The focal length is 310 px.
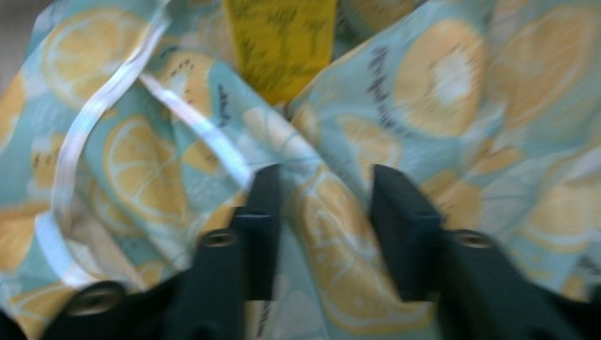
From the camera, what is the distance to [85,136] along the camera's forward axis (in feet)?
0.361

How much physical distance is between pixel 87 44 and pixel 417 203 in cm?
14.4

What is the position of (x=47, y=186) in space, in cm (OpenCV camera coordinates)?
(-8.7, 0.6, 10.6)

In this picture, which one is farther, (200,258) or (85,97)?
(85,97)

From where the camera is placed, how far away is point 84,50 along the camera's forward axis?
12.7cm

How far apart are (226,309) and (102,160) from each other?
0.284 feet

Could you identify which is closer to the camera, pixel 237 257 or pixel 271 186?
pixel 237 257

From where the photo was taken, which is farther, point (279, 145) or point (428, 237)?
point (279, 145)

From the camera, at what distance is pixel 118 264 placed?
101 millimetres

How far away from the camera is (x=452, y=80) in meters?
0.133

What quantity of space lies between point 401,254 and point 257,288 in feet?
0.124

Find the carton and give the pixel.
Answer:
(284,43)

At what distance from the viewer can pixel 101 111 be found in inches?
4.55

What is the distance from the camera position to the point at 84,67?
0.407 ft

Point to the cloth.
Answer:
(333, 213)

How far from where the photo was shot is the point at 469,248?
66mm

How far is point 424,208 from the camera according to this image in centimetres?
7.6

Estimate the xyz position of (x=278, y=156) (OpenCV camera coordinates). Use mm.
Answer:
(-8, -5, 118)
